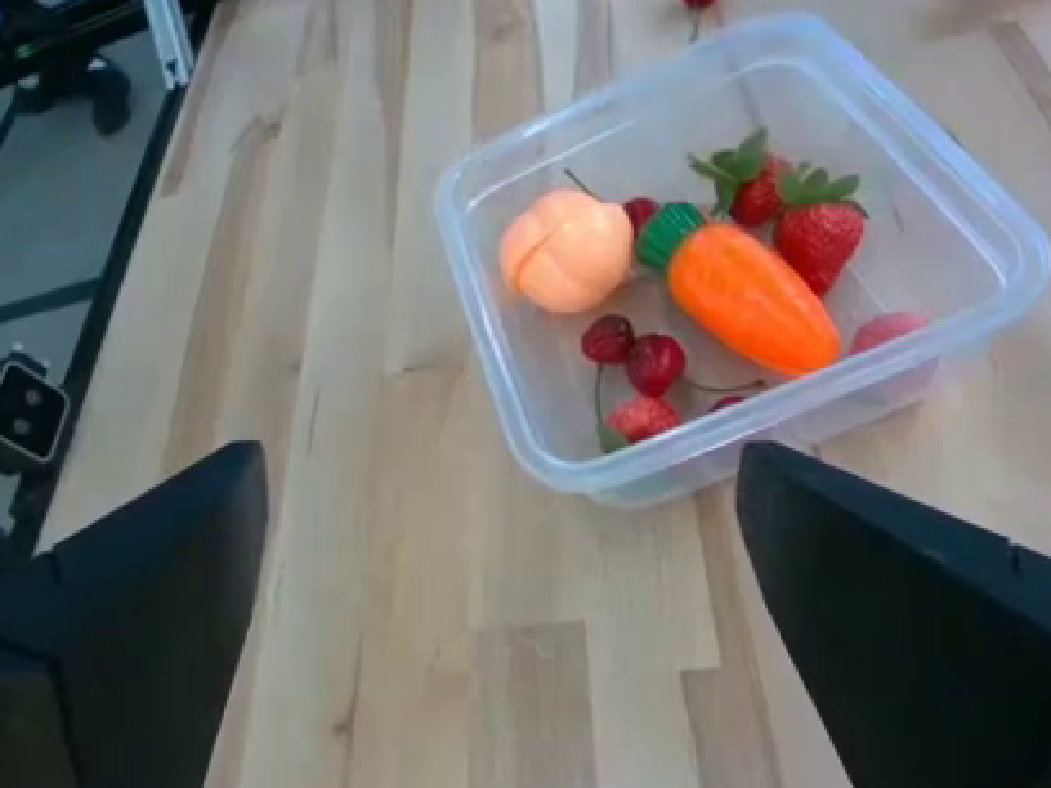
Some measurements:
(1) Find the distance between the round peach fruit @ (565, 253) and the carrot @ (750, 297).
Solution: 0.074 metres
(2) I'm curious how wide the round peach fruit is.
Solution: 0.054 metres
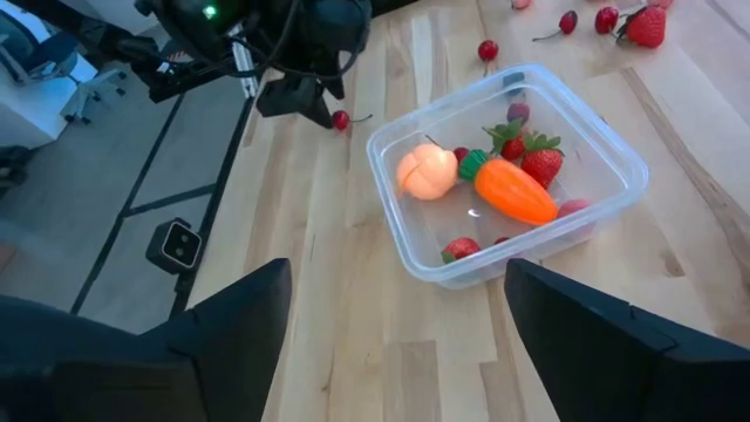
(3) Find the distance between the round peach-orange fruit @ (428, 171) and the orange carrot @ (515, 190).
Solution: 0.075 metres
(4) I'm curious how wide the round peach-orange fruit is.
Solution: 0.055 metres
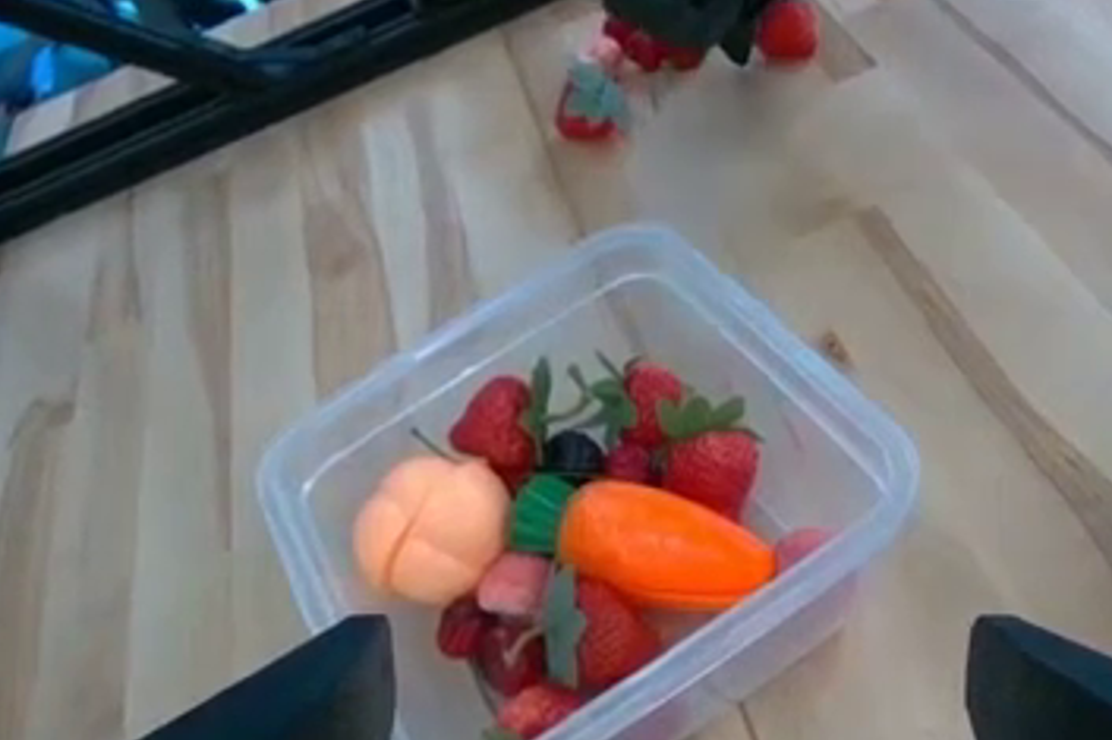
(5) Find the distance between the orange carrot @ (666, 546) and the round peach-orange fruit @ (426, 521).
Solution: 0.082 metres
